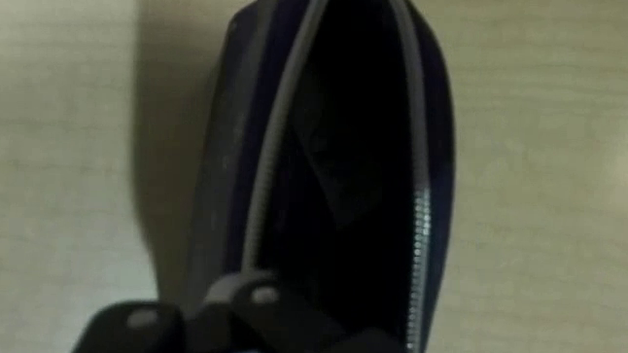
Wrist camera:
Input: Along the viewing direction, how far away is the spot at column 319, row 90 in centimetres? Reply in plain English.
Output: I'd estimate 23.7 cm.
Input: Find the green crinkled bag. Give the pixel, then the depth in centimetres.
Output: I can't answer that: there isn't a green crinkled bag in the photo.
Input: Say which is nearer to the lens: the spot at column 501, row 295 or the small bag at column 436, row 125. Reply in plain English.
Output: the small bag at column 436, row 125
